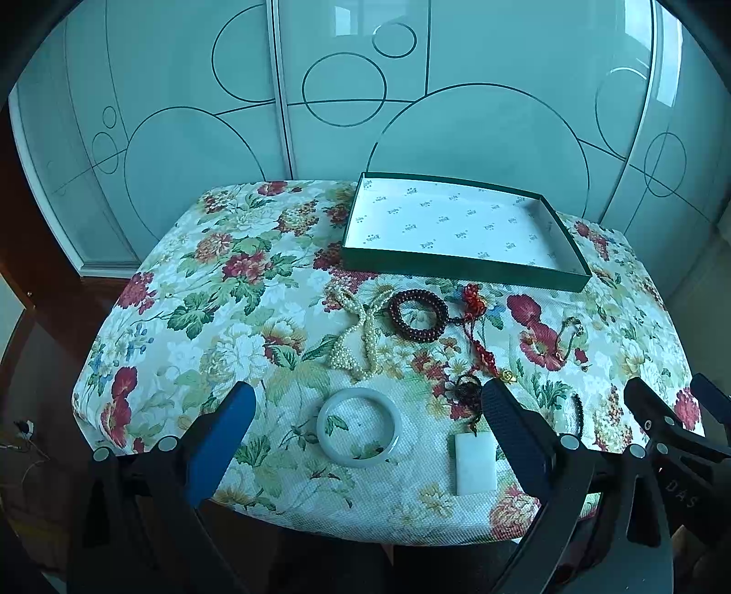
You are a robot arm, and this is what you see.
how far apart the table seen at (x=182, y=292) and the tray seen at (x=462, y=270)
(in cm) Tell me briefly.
Close to 35.7 cm.
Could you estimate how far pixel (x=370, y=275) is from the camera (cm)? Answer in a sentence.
I'd say 32.7 cm.
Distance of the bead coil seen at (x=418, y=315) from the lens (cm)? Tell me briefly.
29.1 cm, roughly.
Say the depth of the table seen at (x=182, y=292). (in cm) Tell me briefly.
31.5 cm or so.
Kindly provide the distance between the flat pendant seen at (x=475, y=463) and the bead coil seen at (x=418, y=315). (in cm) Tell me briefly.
roughly 15.9 cm
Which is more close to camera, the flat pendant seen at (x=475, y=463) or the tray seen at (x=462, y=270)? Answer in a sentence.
The closer one is the flat pendant.
